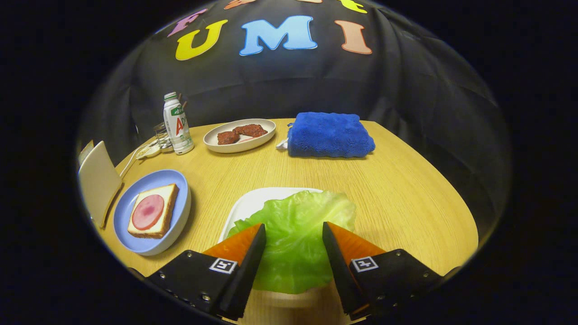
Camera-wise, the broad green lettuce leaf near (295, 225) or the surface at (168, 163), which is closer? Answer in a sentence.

It looks like the broad green lettuce leaf near (295, 225) is nearer.

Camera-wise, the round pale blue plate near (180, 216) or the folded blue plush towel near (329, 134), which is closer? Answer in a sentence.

It looks like the round pale blue plate is nearer.

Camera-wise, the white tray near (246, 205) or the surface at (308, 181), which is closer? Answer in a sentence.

It looks like the white tray near (246, 205) is nearer.

